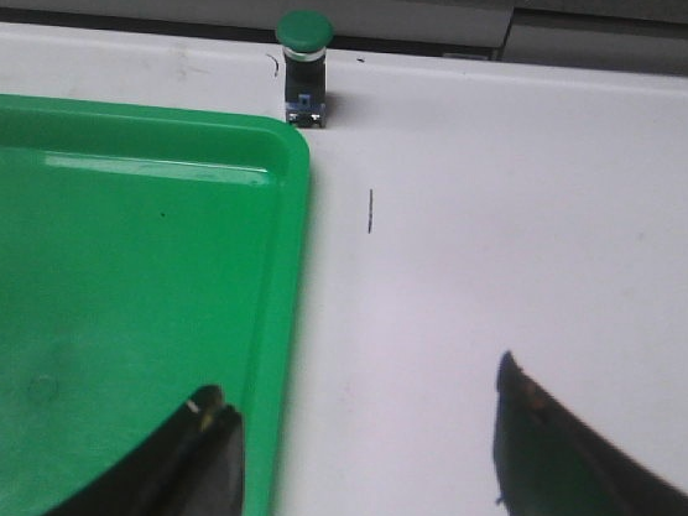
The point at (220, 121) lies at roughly 412 mm from the camera.
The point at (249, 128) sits 411 mm from the camera.
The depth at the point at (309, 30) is 404 mm.
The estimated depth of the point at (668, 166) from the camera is 455 mm.
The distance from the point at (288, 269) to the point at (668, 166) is 301 mm.
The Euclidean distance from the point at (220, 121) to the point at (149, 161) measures 60 mm.
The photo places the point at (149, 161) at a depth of 428 mm.
